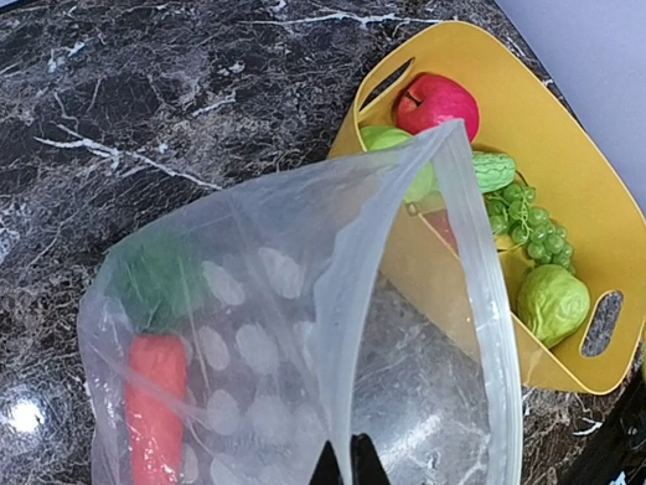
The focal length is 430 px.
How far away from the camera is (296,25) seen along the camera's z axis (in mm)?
409

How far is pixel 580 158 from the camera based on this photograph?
35.3 centimetres

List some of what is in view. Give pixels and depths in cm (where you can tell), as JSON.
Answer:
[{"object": "yellow basket", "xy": [598, 237], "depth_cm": 38.1}, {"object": "zipper strip", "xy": [480, 287]}, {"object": "clear dotted zip-top bag", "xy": [263, 361]}]

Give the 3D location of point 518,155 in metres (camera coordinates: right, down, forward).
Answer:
(0.202, -0.089, 0.402)

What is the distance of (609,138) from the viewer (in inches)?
22.12

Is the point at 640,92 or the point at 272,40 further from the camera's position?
the point at 640,92

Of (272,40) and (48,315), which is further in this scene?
(272,40)

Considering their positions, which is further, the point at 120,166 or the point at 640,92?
the point at 640,92

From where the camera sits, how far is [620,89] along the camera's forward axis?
0.511 metres

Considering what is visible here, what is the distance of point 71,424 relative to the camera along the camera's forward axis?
25.0 cm

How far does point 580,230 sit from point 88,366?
471 mm

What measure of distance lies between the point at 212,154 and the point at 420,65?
0.206m

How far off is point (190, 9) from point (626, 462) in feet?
2.427

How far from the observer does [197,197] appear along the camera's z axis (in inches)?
12.78

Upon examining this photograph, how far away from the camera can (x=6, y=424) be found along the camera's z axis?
0.759 feet

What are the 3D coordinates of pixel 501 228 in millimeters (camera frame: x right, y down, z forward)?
(177, -13, 397)

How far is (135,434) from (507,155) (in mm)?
409

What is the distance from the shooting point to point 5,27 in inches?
11.88
